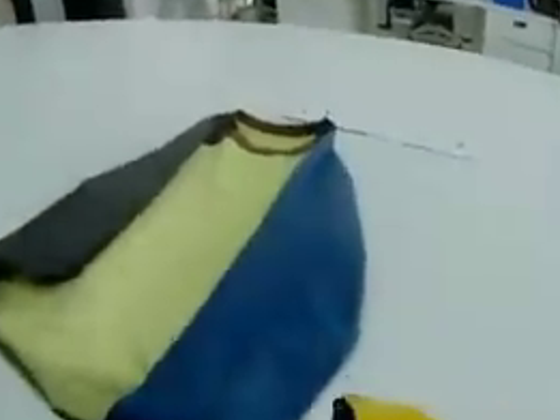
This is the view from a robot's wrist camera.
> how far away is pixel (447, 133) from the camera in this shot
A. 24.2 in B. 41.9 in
A. 24.2 in
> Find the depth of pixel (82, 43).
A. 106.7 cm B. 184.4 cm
A. 106.7 cm
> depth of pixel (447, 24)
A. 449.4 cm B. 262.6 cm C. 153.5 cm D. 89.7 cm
A. 449.4 cm
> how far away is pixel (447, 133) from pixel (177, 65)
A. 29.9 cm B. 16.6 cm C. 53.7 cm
C. 53.7 cm
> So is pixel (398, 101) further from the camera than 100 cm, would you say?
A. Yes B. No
B. No
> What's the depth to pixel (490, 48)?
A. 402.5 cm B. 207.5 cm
B. 207.5 cm
